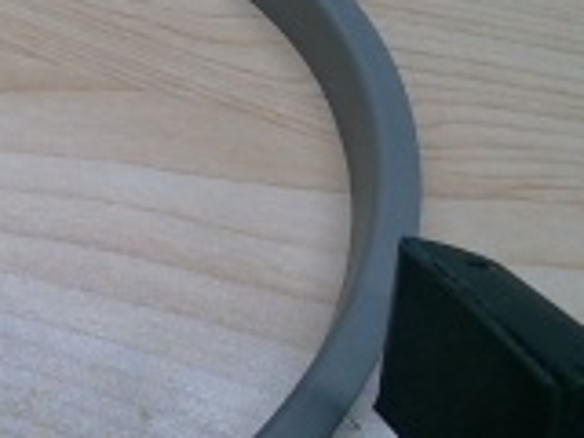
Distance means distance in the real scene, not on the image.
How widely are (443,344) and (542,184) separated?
9.4cm

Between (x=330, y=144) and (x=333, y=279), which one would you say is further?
(x=330, y=144)

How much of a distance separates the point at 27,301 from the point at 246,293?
0.039 metres

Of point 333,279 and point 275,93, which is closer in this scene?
point 333,279

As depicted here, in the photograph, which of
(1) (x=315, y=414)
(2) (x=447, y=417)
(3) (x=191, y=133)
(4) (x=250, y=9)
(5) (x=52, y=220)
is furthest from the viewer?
(4) (x=250, y=9)

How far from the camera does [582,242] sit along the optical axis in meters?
0.165

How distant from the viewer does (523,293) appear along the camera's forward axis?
0.286 feet

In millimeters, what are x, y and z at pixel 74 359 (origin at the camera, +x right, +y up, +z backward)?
(-36, -24, -128)

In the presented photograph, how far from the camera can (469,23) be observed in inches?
8.06

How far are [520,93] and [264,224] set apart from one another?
0.234 ft

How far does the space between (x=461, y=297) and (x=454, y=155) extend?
0.093 m

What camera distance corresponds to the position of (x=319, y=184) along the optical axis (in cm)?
16.3

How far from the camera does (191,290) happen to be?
5.58 inches

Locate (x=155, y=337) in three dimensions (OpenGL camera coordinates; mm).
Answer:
(-23, -20, -134)

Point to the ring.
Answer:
[337,78]

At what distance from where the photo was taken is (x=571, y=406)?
71 mm

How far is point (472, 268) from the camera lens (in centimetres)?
9.2

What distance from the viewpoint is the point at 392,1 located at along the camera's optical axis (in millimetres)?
206
